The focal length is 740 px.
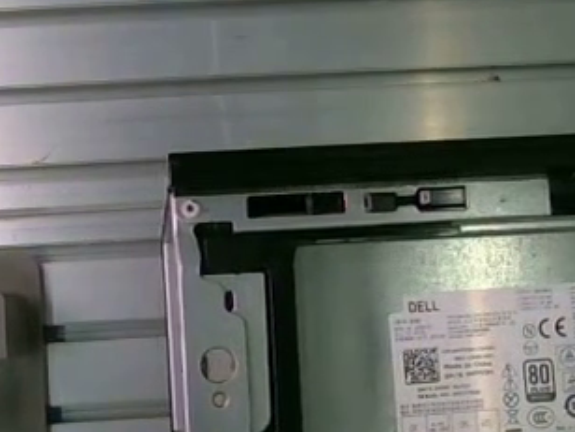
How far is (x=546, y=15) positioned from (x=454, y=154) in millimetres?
233

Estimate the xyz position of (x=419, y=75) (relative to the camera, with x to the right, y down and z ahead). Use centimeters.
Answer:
(6.5, -7.0, 39.6)

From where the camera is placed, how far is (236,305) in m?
0.194

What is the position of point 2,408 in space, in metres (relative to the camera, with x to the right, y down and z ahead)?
(-0.137, 0.092, 0.334)

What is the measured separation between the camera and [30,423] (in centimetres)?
33.5

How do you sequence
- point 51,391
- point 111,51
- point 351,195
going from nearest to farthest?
point 351,195
point 51,391
point 111,51

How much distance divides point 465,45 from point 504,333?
0.719ft

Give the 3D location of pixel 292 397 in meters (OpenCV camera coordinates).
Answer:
(0.001, 0.048, 0.196)

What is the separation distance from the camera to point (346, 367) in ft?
0.692

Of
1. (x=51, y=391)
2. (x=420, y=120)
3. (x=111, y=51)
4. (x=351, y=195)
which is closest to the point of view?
(x=351, y=195)

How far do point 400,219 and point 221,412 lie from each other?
7.1 cm

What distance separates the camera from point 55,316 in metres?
0.348

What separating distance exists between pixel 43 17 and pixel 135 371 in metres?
0.182

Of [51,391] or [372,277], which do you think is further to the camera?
[51,391]

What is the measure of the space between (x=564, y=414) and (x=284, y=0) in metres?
0.249

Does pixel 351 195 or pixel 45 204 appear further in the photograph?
pixel 45 204

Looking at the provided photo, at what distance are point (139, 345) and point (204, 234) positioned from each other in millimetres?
174

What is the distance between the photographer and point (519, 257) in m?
0.223

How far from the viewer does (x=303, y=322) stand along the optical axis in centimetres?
21.0

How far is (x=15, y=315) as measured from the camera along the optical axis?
320 mm

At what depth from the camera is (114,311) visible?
354mm

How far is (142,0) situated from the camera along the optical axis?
375mm

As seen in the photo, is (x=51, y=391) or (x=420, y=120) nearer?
(x=51, y=391)
